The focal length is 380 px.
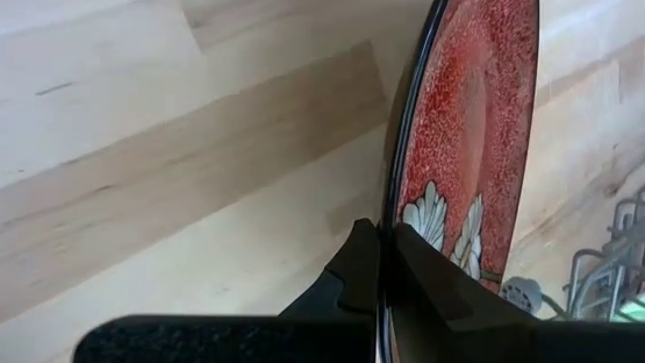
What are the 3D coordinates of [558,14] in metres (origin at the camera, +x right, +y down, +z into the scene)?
(0.174, -0.123, 0.267)

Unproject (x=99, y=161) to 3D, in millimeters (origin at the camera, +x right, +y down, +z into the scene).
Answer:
(-88, -8, 150)

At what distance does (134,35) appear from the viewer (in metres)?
0.147

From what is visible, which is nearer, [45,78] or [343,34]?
[45,78]

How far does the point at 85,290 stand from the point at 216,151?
0.077 metres

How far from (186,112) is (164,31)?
33 millimetres

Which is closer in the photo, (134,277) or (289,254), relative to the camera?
(134,277)

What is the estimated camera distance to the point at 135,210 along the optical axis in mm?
159

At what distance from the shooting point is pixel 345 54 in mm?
192

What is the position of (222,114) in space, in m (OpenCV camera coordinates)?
(-0.044, -0.030, 0.169)

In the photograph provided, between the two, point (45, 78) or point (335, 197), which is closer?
point (45, 78)

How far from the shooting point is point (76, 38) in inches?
5.47

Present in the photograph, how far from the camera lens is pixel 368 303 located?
0.062 m

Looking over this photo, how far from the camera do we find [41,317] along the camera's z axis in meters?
0.151

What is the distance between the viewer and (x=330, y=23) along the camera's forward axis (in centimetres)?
18.5

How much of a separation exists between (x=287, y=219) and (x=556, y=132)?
0.777 ft

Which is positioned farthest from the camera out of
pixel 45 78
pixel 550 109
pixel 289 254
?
pixel 550 109

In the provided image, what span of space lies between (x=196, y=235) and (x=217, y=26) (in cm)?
9.3

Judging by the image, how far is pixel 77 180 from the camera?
0.485 feet

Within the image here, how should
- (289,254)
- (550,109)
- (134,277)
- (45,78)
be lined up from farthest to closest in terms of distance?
1. (550,109)
2. (289,254)
3. (134,277)
4. (45,78)

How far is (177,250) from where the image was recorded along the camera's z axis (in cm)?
17.1

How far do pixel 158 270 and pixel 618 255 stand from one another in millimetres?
431

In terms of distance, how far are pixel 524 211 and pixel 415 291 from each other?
10.50 inches
